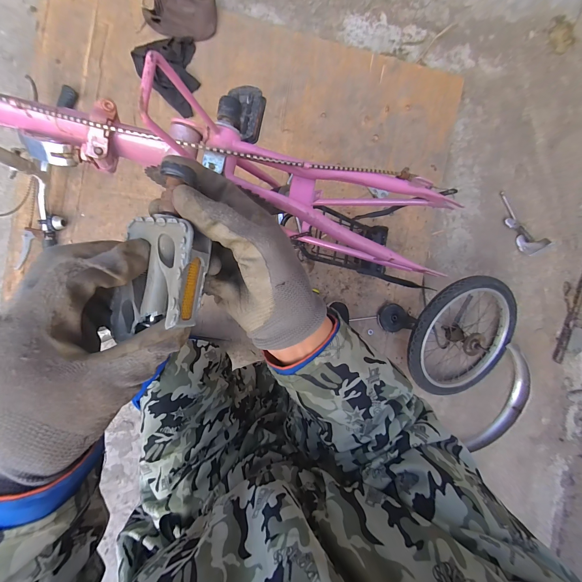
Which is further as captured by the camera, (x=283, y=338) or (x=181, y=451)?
(x=181, y=451)

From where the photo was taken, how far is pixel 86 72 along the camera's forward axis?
75.6 centimetres

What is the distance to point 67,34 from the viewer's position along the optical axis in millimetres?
748

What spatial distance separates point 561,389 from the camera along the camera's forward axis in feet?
3.455

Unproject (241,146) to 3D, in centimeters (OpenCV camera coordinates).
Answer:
(-6.2, -18.0, 32.7)

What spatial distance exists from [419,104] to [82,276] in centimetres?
104.5

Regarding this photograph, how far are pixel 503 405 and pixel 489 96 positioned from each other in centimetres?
113.4

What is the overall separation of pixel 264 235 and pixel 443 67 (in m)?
1.120

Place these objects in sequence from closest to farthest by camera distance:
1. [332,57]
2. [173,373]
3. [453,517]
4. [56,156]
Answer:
[453,517]
[56,156]
[173,373]
[332,57]

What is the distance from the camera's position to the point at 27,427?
144mm

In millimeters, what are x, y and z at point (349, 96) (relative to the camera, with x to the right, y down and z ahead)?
(189, -628, 847)

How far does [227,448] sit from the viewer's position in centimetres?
46.7

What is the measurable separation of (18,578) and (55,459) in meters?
0.094

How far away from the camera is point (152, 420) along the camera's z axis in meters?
0.393

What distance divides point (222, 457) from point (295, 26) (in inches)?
46.77

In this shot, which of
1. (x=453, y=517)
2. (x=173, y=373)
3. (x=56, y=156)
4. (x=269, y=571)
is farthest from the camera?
(x=173, y=373)

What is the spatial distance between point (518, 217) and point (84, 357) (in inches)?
52.47

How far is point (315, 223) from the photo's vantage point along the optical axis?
0.381 metres

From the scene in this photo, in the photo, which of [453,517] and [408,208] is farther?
[408,208]

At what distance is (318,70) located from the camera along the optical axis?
808 millimetres

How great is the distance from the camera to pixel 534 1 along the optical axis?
84.6 cm

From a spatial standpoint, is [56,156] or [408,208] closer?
[56,156]

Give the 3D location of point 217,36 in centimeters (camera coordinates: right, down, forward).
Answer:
(-21.8, -76.0, 78.3)
